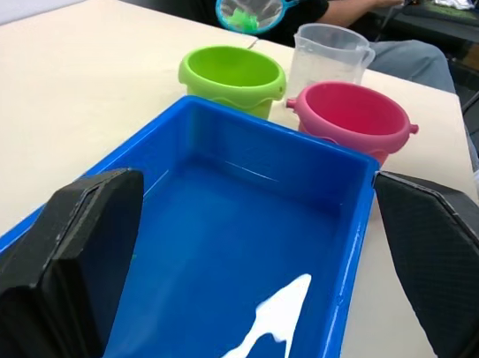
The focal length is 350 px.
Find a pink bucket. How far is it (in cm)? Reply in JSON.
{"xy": [351, 115], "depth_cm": 40.2}
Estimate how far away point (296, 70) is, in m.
0.498
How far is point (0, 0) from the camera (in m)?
0.596
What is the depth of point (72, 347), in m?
0.065
